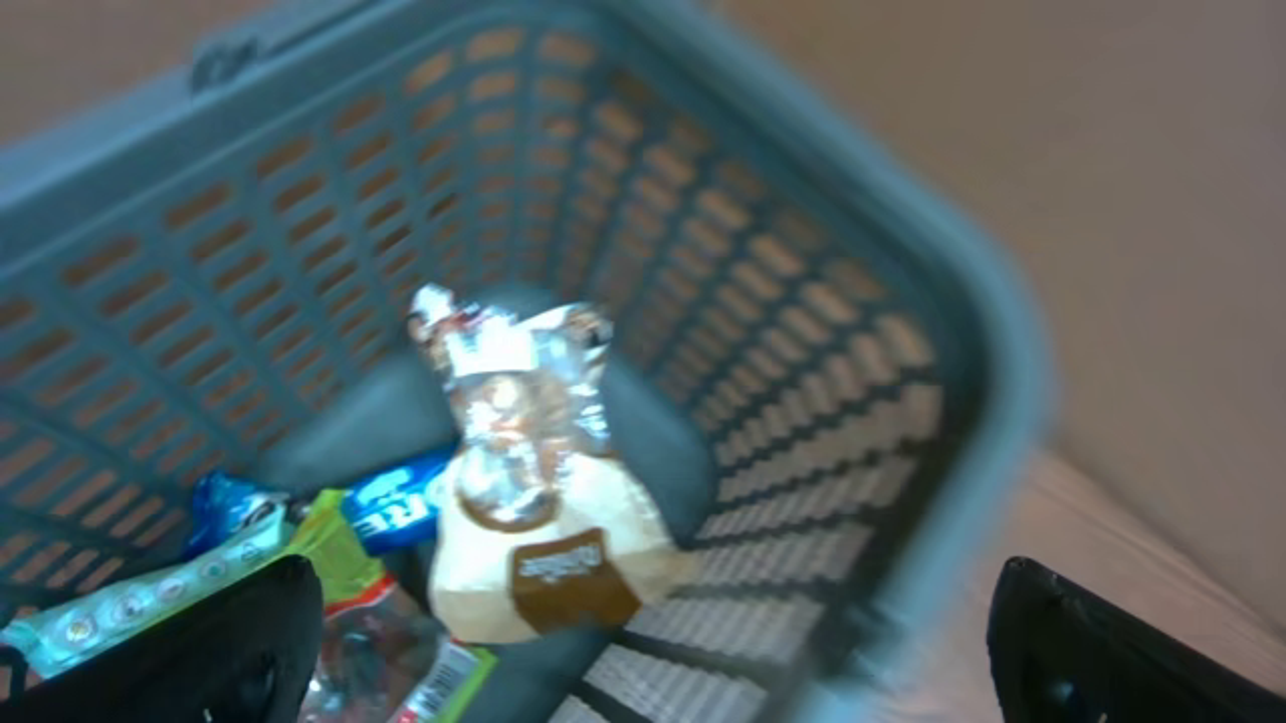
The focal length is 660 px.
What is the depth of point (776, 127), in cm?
26.3
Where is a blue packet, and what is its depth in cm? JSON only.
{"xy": [390, 501], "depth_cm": 37.8}
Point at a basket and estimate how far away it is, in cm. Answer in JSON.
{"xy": [537, 153], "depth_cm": 36.2}
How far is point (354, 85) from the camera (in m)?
0.262
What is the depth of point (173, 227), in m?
0.244
